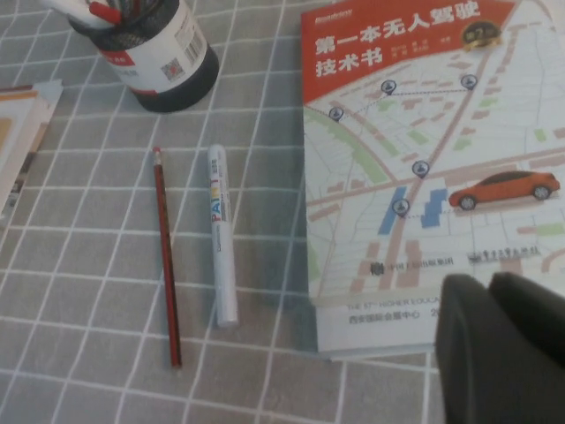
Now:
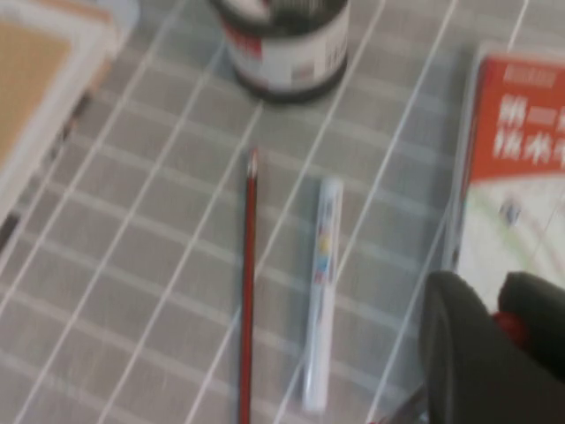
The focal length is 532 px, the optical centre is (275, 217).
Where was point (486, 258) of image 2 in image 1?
[325, 154]
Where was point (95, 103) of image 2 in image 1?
[39, 158]
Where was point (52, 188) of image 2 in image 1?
[14, 229]
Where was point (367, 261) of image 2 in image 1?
[255, 200]
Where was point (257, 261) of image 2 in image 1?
[171, 229]
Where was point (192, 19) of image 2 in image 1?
[102, 78]
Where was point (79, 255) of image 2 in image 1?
[38, 270]
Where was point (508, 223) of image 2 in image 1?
[336, 122]
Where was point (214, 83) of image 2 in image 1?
[122, 115]
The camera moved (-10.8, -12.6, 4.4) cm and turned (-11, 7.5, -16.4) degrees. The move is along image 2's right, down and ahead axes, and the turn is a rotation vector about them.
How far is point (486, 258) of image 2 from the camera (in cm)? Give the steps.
Same point in image 1: (325, 154)
Lens distortion: small
With the camera's turn undone = (325, 154) rotated by (11, -7.5, 16.4) degrees = (288, 56)
Parallax in y = 56 - 258 = -202 px
Pixels from centre = 56 - 217 = -161 px
Depth = (focal length * move down - pixels from centre * move ahead) / parallax = (532 * (-12.6) - (-161) * 4.4) / (-202) = (-6703.2 - (-708.4)) / (-202) = -5994.8 / (-202) = 29.7 cm
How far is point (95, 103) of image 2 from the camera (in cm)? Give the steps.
Same point in image 1: (39, 158)
Lens distortion: small
With the camera's turn undone = (39, 158) rotated by (11, -7.5, 16.4) degrees = (-19, -41)
Parallax in y = -41 - 103 = -144 px
Pixels from centre = -41 - 217 = -258 px
Depth = (focal length * move down - pixels from centre * move ahead) / parallax = (532 * (-12.6) - (-258) * 4.4) / (-144) = (-6703.2 - (-1135.2)) / (-144) = -5568 / (-144) = 38.7 cm
